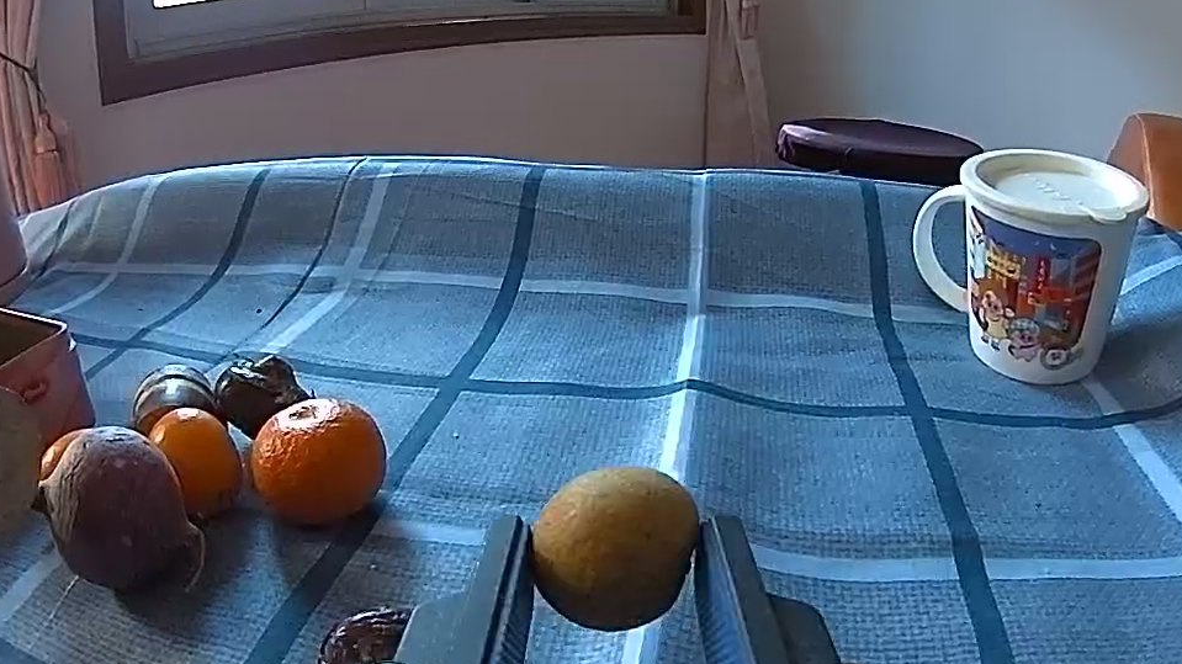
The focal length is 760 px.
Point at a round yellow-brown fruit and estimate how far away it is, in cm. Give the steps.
Pixel: (615, 537)
Opposite edges: (615, 467), (615, 628)
Apparent size = 628 - 467 = 161 px
Physical size ≈ 2.5 cm
Depth = focal length · physical size / apparent size = 760 · 2.5 / 161 = 11.8 cm
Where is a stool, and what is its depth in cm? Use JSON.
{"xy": [869, 148], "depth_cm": 186.3}
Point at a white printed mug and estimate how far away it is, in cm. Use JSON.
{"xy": [1054, 221], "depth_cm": 28.8}
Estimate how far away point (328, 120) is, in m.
1.412
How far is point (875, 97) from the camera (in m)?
2.355
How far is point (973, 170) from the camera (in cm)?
33.7
